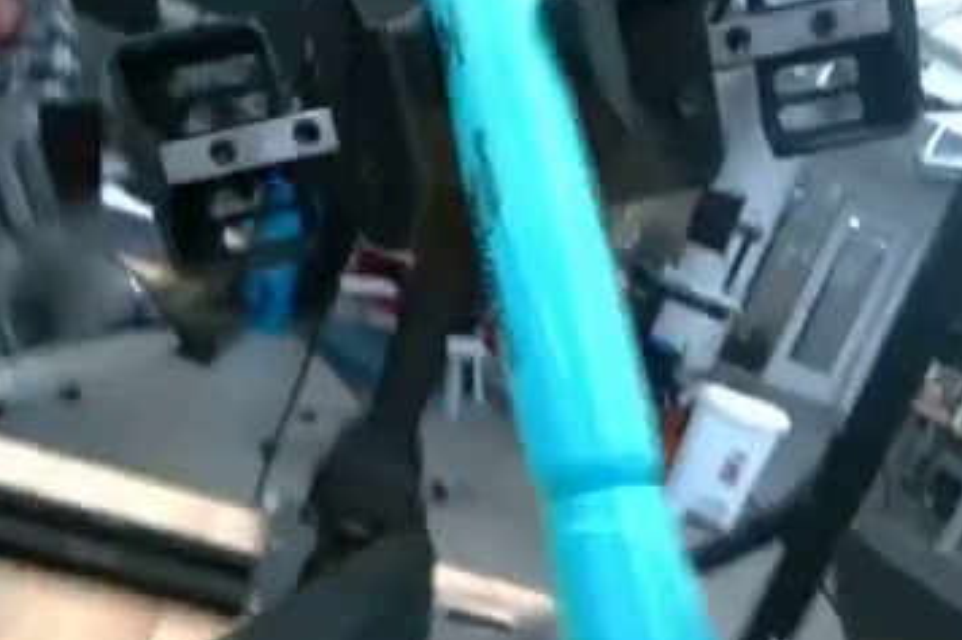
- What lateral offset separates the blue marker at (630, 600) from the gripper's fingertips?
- left: 0.3 cm
